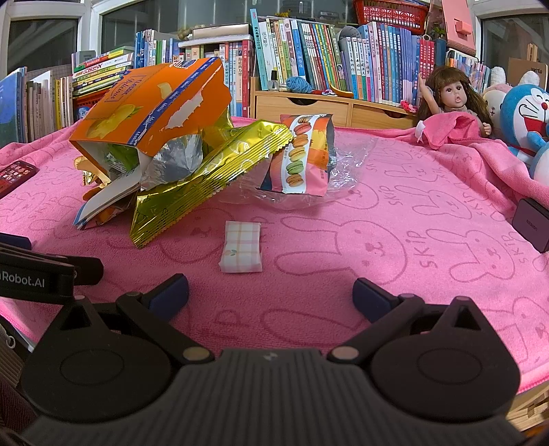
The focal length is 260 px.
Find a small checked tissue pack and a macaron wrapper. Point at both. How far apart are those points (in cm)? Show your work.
Small checked tissue pack: at (242, 247), depth ≈ 16.6 cm
Macaron wrapper: at (302, 154), depth ≈ 17.7 cm
Gap across the image ≈ 7.6 cm
Depth gap = 17.7 - 16.6 = 1.1 cm
Distance = √(gap across the image² + depth gap²) = √(7.6² + 1.1²) = 7.7 cm
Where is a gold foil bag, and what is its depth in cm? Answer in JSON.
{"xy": [213, 171], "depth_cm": 17.0}
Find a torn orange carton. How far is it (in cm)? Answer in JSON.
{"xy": [154, 106], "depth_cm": 16.4}
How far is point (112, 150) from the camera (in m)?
0.165
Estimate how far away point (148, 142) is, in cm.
15.1
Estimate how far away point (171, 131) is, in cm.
17.0
